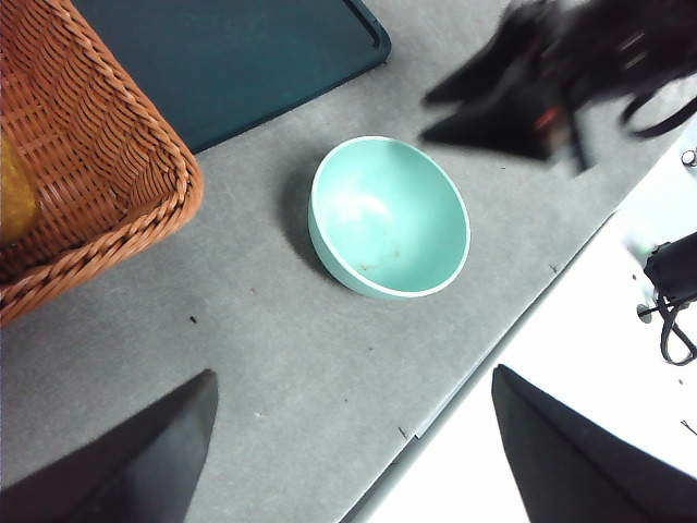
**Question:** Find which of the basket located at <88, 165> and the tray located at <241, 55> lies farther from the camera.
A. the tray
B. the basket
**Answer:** A.

